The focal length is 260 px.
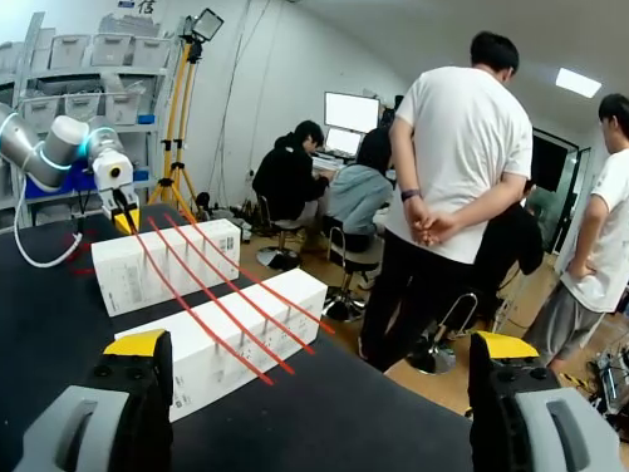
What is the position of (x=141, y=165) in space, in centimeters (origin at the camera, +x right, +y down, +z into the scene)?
(-158.7, -62.1, 197.5)

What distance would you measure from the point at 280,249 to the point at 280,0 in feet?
9.493

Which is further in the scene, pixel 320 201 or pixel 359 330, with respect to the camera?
pixel 320 201

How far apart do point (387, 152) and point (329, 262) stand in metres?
1.244

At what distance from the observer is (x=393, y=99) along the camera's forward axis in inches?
182.26

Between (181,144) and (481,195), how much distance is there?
7.042ft

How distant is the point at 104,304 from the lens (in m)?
0.349

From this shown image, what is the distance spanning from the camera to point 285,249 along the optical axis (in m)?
2.217

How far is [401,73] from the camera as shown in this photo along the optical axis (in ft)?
14.173

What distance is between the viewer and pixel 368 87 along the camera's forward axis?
395.8 cm

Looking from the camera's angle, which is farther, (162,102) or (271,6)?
(271,6)

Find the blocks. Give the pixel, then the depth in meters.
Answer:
(196, 369), 0.226 meters

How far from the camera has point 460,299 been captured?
3.445 ft

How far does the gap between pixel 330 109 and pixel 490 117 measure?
2.131 m

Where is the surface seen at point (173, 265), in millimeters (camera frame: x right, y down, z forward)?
(-238, 52, 402)

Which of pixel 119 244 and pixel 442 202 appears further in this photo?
pixel 442 202

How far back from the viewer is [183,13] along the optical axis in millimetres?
1585

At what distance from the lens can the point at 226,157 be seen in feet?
9.008
